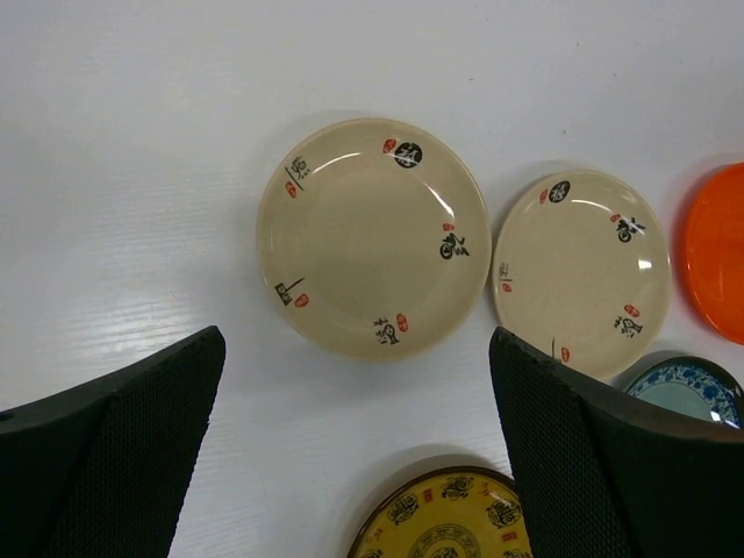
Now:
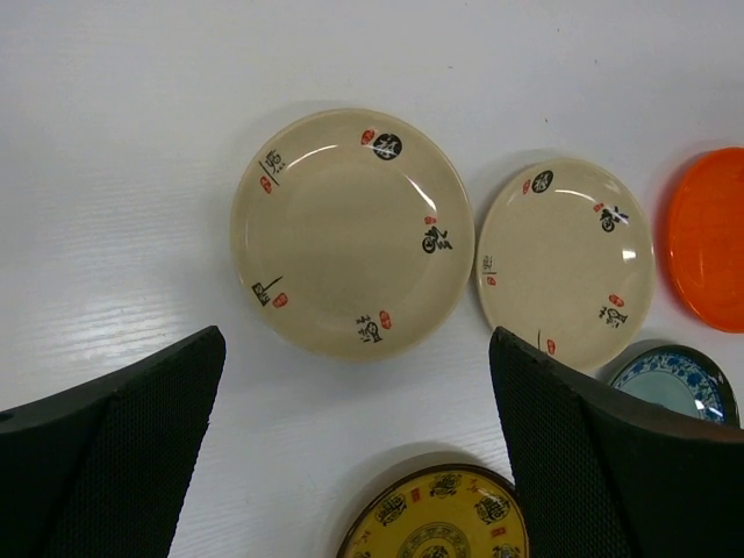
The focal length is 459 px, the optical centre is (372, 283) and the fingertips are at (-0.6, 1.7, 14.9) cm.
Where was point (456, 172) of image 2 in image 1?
[474, 181]
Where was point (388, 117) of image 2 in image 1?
[409, 127]
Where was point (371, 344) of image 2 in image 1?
[388, 346]
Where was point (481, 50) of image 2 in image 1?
[501, 62]
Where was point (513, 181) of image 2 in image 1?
[530, 191]
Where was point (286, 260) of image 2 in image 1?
[308, 262]
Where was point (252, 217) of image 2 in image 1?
[277, 221]
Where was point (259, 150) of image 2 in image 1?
[286, 156]
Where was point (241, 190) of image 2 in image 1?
[267, 194]
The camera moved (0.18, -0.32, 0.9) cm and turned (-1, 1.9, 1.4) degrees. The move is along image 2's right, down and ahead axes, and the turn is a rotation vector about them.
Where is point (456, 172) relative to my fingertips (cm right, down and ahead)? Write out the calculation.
Same point in image 1: (474, 181)
Lens distortion: small
With the camera's turn undone = (474, 181) rotated by (1, -1.9, -1.4) degrees = (456, 171)
Shift in y = 171 - 172 = -1 px, too small to triangulate
Depth by eye: about 29.4 cm
Right of the camera = (x - centre x) * depth / focal length = (456 - 372) * 29.4 / 459 = 5.4 cm
Down from the camera = (y - centre y) * depth / focal length = (172 - 283) * 29.4 / 459 = -7.1 cm
Offset = (right, down, depth) - fingertips = (5.4, -7.1, 29.4) - (-0.6, 1.7, 14.9) = (6.0, -8.8, 14.5) cm
Would closing now pinch that exact spot? no
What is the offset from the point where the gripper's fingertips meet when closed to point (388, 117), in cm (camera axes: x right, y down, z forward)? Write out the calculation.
Same point in image 1: (409, 127)
Lens distortion: small
With the camera's turn undone = (409, 127) rotated by (1, -1.9, -1.4) degrees = (390, 118)
Shift in x = 390 - 388 = 2 px, too small to triangulate
Depth by eye: about 28.0 cm
Right of the camera = (x - centre x) * depth / focal length = (388 - 372) * 28.0 / 459 = 1.0 cm
Down from the camera = (y - centre y) * depth / focal length = (117 - 283) * 28.0 / 459 = -10.1 cm
Offset = (right, down, depth) - fingertips = (1.0, -10.1, 28.0) - (-0.6, 1.7, 14.9) = (1.6, -11.8, 13.1) cm
Would closing now pinch that exact spot? no
